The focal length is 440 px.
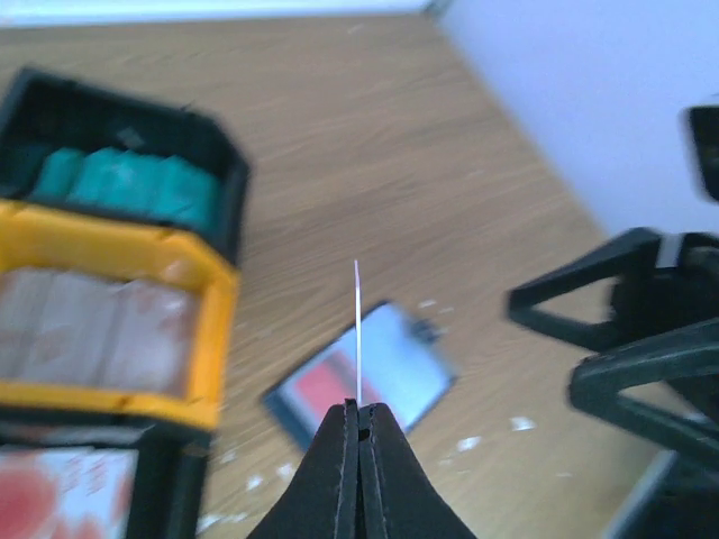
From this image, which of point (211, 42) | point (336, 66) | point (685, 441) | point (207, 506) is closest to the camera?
point (685, 441)

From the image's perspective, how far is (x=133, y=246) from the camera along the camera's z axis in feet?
0.992

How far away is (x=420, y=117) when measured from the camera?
0.597m

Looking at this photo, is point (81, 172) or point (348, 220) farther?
point (348, 220)

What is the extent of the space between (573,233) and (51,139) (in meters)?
0.608

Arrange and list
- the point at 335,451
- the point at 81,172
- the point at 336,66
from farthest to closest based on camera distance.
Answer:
the point at 336,66
the point at 81,172
the point at 335,451

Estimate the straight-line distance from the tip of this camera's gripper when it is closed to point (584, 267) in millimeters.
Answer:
151

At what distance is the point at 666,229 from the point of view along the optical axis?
24.22 inches

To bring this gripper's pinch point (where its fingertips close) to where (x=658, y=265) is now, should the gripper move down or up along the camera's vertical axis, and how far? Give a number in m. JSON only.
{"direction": "up", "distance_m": 0.038}

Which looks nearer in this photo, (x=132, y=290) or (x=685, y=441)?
(x=685, y=441)

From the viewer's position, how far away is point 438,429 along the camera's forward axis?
39.8 cm

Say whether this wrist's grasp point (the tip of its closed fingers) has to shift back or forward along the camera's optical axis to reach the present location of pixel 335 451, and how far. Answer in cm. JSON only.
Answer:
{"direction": "back", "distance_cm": 2.4}

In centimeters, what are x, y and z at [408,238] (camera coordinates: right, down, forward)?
(5.6, -3.9, 48.9)

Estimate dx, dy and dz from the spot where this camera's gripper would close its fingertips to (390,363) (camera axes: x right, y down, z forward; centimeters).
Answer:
(2.8, 4.6, 30.1)

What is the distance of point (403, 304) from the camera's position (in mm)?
446

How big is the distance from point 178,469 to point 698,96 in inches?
26.93

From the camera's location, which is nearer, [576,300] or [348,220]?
[348,220]

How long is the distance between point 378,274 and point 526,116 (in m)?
0.446

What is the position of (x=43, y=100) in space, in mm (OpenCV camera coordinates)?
(-245, -135, 339)

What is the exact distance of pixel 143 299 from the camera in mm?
335

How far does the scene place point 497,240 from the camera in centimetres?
54.1

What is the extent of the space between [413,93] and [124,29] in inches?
14.28

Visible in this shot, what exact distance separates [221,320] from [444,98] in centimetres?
48.1

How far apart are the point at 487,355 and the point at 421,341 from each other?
0.271 ft

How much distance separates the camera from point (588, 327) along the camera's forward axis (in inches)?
8.43

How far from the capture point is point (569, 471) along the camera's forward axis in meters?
0.428

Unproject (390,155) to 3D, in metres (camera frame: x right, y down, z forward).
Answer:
(0.040, -0.145, 0.540)
